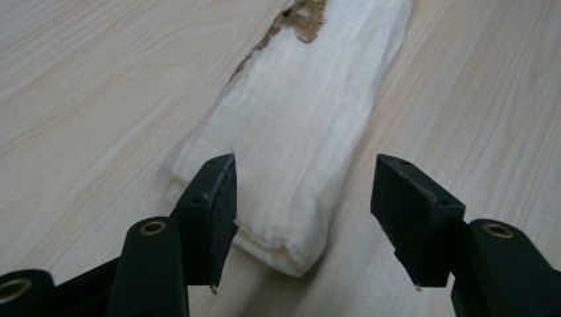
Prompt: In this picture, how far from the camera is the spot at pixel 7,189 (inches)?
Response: It's roughly 5.0 inches from the lens.

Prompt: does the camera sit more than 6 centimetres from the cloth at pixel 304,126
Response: Yep

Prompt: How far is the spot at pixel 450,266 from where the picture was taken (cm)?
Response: Roughly 7.2 centimetres from the viewpoint.

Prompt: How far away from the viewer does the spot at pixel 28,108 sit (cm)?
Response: It's 14.2 centimetres away.

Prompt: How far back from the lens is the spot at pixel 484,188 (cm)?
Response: Around 14.2 centimetres.

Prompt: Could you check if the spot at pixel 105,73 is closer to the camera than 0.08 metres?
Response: Nope

